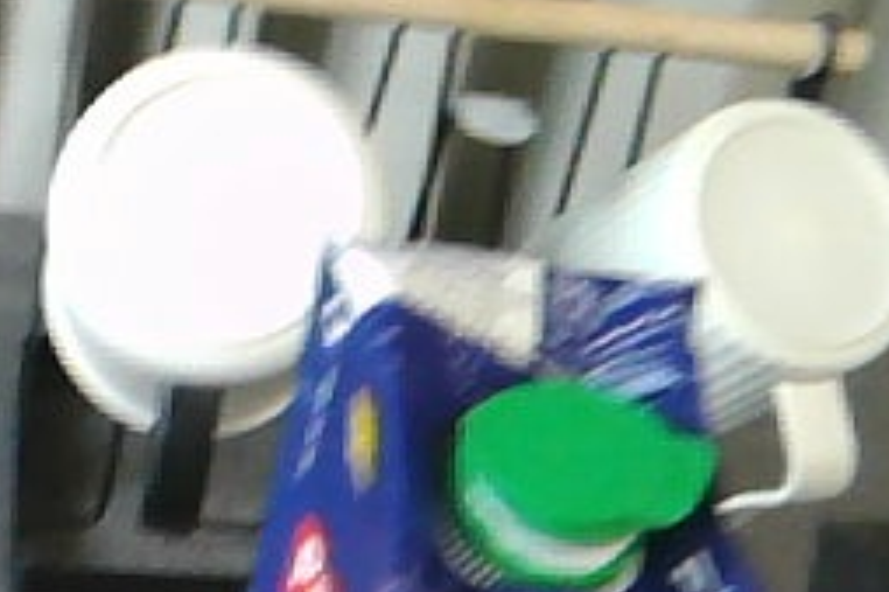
Q1. If the only one of the cup and the green cap at <572, 471> left unmoved is the one nearest the lens, is the green cap at <572, 471> left unmoved?
A1. yes

Q2. Looking at this photo's reflection in a mirror, which side of the picture is the cup on, left or right?
A2. right

Q3. After a 90-degree clockwise rotation of the image, is the cup positioned above or below the green cap at <572, 471>?
A3. above

Q4. Using the usual image convention with the origin at the top-left corner, which has a smaller row index: the cup or the green cap at <572, 471>?
A4. the cup

